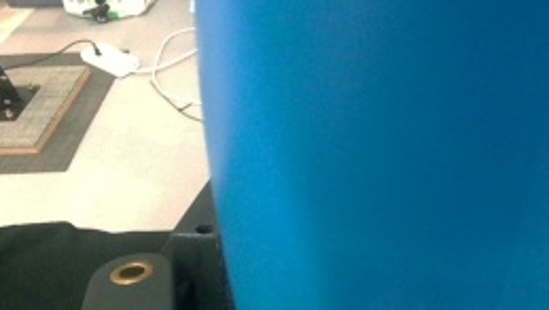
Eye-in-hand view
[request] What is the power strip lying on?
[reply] The floor.
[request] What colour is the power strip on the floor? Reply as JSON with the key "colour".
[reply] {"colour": "white"}
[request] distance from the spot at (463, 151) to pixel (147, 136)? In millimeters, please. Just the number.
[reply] 1522
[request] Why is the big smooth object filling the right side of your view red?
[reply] It isn't red; it's blue.
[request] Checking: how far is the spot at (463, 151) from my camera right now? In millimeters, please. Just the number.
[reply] 40
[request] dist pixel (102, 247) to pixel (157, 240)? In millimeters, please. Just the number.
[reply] 42
